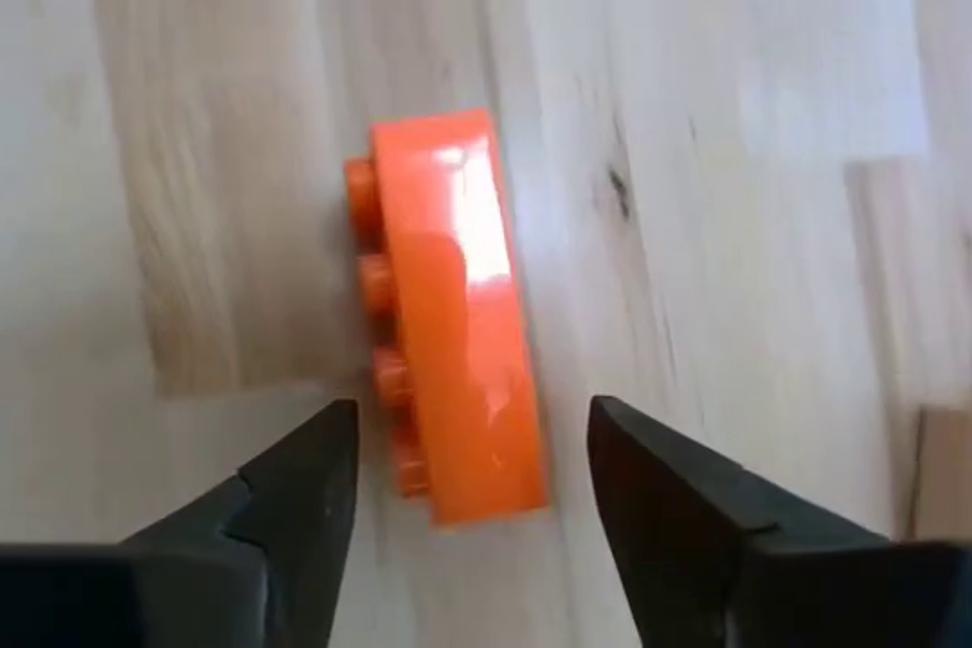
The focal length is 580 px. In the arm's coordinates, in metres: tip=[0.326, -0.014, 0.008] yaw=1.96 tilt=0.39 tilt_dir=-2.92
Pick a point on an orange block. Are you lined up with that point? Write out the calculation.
Orange block: pixel (452, 315)
Spot straight below the gripper: (466, 425)
Offset right in the picture ≈ -0.005 m
Offset up in the picture ≈ 0.019 m
Picture right, in the arm's axes = (cos(yaw), sin(yaw)) = (cos(1.96), sin(1.96)) = (-0.379, 0.925)
Picture up, in the arm's axes = (-sin(yaw), cos(yaw)) = (-0.925, -0.379)
Move = offset right × picture right + offset up × picture up = -0.005 × (-0.379, 0.925) + 0.019 × (-0.925, -0.379) = (-0.016, -0.012) m
Goal = tip + move = (0.326, -0.014) + (-0.016, -0.012) = (0.310, -0.026) m
Length of the move = √((-0.016)² + (-0.012)²) = 0.02000 m
Lined up (within 0.02 m)? 0.02000 ≥ 0.02, so no
